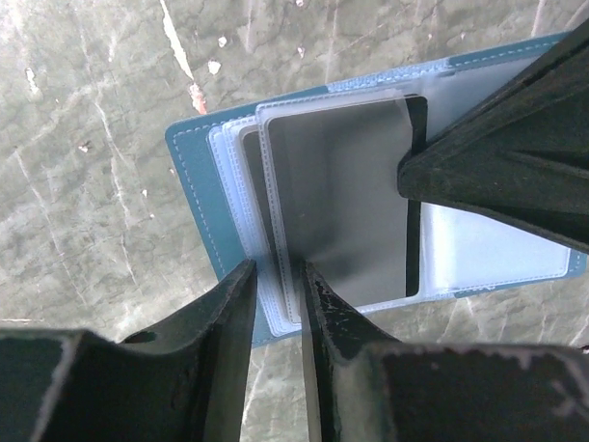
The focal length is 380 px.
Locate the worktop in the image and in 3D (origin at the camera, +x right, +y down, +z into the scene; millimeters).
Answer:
(83, 165), at (-76, -20, 135)

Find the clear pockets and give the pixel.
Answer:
(238, 184)

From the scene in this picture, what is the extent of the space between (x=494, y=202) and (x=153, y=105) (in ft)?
0.393

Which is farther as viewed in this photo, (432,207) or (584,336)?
(584,336)

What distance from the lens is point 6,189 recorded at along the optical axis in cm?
13.4

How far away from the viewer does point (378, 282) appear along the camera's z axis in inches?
6.55

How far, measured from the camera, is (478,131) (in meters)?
0.111

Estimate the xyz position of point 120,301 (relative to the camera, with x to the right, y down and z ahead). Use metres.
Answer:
(-0.073, 0.034, 0.157)

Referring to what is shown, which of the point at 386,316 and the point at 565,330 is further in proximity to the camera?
the point at 565,330

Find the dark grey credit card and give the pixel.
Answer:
(337, 204)

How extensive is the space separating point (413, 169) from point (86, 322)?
146 millimetres

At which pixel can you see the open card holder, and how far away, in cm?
(193,199), 14.4 cm

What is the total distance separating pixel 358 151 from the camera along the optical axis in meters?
0.138

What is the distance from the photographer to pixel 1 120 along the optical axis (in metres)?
0.126

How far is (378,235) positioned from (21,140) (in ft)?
0.444

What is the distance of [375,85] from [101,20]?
0.306 feet

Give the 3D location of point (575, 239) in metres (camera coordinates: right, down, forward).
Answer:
(0.081, 0.005, 0.109)

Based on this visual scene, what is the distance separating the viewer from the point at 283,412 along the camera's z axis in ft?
0.640

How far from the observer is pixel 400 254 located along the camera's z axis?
161 millimetres

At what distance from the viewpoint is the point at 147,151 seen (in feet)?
0.448

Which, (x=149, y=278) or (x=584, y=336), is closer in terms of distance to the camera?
(x=149, y=278)
